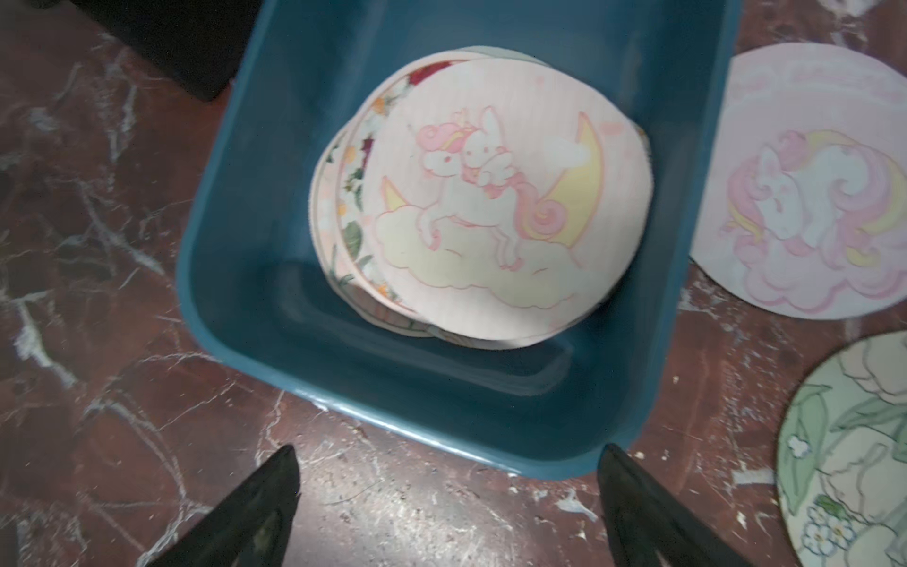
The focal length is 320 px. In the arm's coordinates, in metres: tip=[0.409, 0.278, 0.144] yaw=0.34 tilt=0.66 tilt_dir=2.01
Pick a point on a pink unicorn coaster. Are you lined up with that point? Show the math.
Pink unicorn coaster: at (801, 231)
Where the gripper would land if it went straight down: (456, 412)
Offset right in the image ≈ 0.225 m
Offset up in the image ≈ 0.103 m
Image right, in the arm's axes = (cos(yaw), sin(yaw)) = (cos(0.34), sin(0.34)) = (0.943, 0.333)
Image up, in the arm's axes = (-sin(yaw), cos(yaw)) = (-0.333, 0.943)
Move = offset right × image right + offset up × image up = 0.225 × (0.943, 0.333) + 0.103 × (-0.333, 0.943) = (0.178, 0.172) m
New position = tip + move = (0.409, 0.278) + (0.178, 0.172) = (0.587, 0.450) m
Distance to move = √(0.178² + 0.172²) = 0.248 m
Lined up (within 0.02 m)? 0.248 ≥ 0.02, so no
